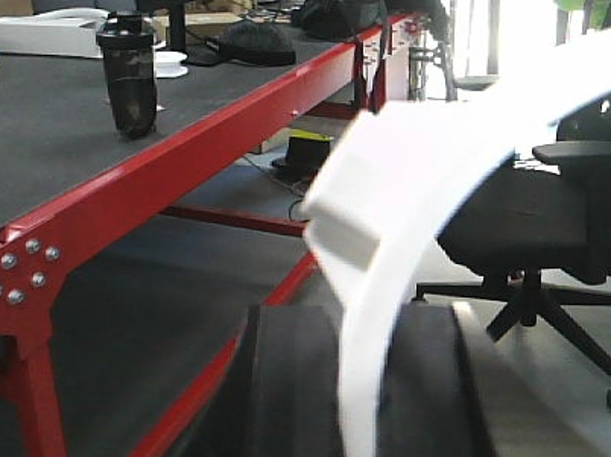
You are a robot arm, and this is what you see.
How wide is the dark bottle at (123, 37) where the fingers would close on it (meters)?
~0.074 m
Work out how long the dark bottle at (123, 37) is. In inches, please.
~8.0 in
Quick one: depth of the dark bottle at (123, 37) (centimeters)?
~117.0 cm
